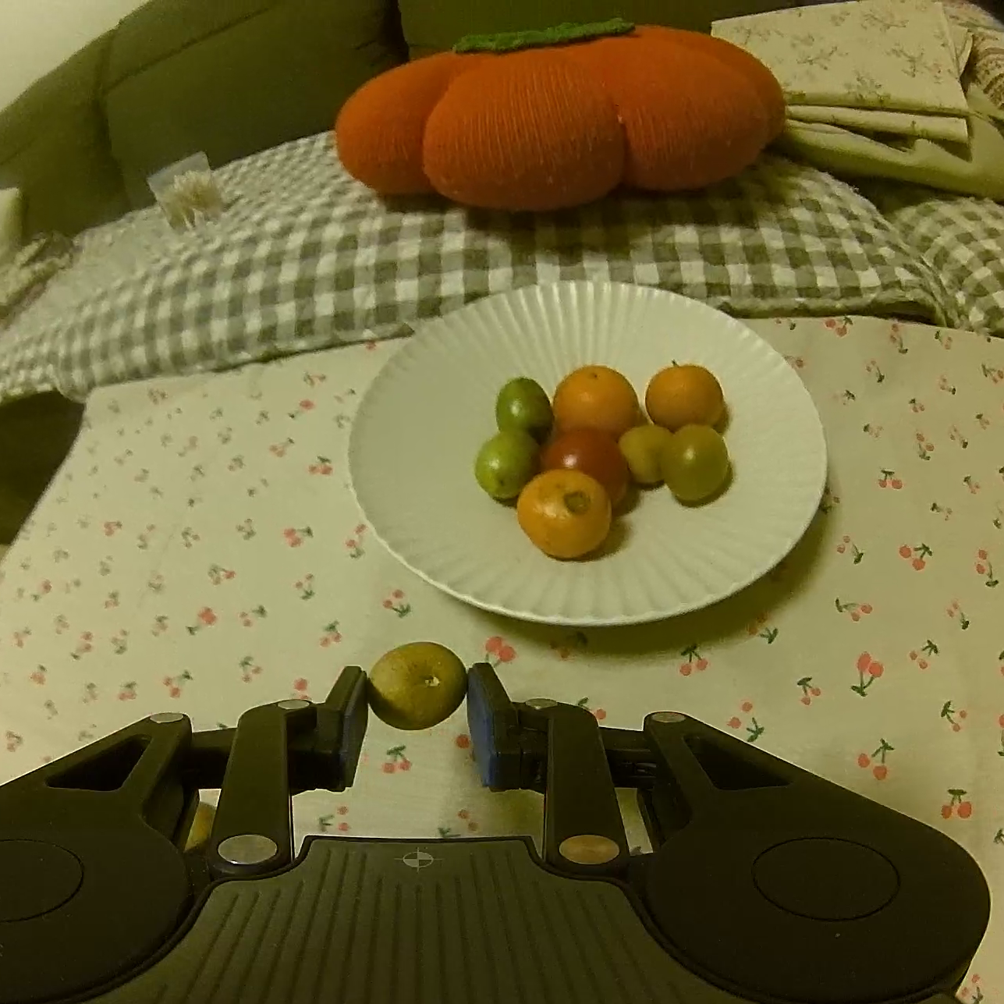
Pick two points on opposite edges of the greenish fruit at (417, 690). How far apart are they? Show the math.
Physical size ~ 2.1 cm
Endpoints: (417, 642), (417, 730)
Size in pixels = 730 - 642 = 88 px
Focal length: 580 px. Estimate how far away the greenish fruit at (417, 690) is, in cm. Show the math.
Depth = focal length * physical size / size in pixels = 580 * 2.1 / 88 = 13.8 cm
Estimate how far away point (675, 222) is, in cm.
31.5
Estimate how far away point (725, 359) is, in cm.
25.1
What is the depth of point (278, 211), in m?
0.442
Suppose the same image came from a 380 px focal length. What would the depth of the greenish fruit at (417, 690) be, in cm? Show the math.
Depth = focal length * physical size / size in pixels = 380 * 2.1 / 88 = 9.1 cm
